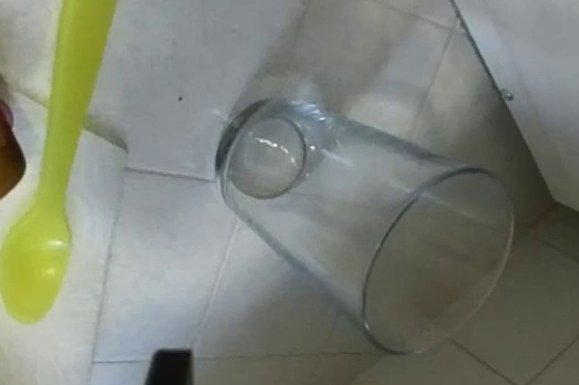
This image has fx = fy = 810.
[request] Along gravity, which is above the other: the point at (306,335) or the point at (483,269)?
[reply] the point at (483,269)
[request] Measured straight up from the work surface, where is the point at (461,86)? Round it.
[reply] 0cm
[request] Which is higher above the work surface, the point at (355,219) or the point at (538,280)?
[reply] the point at (355,219)
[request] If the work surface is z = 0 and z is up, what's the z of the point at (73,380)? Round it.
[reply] 2cm
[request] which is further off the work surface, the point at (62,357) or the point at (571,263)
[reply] the point at (571,263)
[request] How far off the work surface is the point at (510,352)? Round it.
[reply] 7cm
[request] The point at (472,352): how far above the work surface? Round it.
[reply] 5cm
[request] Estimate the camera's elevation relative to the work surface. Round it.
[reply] 33cm
